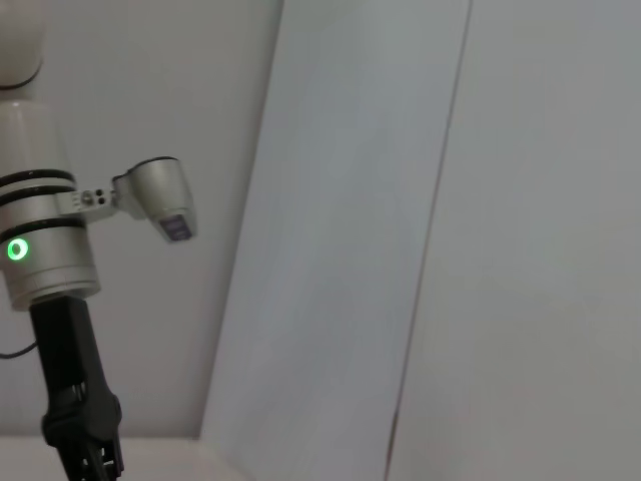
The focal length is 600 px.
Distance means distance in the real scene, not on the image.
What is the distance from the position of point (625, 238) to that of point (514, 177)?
110mm

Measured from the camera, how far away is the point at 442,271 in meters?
0.568

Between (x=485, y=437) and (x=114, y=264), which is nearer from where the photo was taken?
(x=485, y=437)

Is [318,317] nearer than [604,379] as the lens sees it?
No

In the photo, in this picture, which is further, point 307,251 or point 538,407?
point 307,251

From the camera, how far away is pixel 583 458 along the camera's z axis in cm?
44.2

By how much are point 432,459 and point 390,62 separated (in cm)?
41.0

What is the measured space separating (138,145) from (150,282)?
0.603 ft

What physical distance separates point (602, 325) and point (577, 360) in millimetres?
33

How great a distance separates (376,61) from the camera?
27.02 inches

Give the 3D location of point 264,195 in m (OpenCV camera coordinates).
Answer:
(-0.086, -0.064, 0.832)

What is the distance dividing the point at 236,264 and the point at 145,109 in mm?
242

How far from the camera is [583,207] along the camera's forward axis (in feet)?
1.536

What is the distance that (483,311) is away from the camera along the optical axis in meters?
0.527

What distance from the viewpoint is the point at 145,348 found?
841 millimetres

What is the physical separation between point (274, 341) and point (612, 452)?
43.1 cm

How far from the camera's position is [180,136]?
811 mm

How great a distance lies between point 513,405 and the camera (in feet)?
1.615

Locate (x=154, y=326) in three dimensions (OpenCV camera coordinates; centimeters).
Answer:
(-23.9, 11.6, 84.3)

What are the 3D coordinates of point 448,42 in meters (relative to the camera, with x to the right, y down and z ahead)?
(0.119, -0.197, 0.603)

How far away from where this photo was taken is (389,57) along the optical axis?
67.0cm
